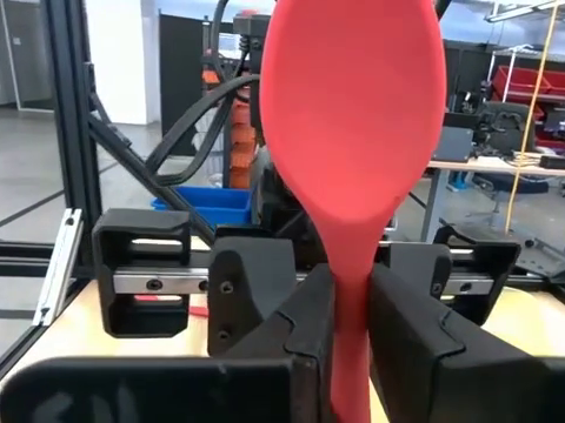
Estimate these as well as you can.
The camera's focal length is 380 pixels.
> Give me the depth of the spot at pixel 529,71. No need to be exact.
Approx. 4.08 m.
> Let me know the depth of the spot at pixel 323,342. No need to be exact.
Approx. 0.06 m.
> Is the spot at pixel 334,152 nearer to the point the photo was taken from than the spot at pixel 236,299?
Yes.
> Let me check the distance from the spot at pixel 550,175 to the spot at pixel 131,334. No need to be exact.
Approx. 2.51 m.
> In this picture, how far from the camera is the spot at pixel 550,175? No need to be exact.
Approx. 2.08 m.
